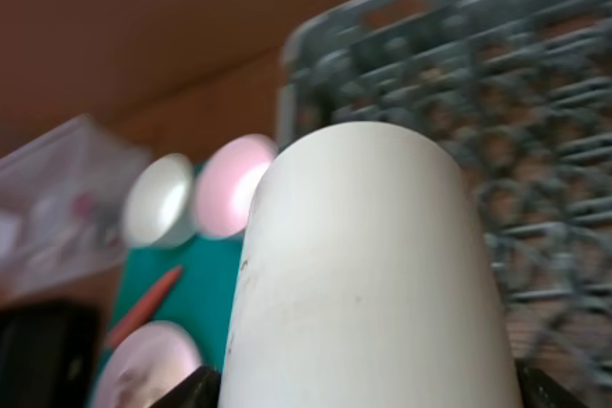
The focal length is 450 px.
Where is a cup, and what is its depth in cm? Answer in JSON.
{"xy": [370, 286], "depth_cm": 8.2}
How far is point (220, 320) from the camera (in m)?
0.507
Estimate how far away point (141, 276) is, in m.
0.603
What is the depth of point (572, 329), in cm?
32.8
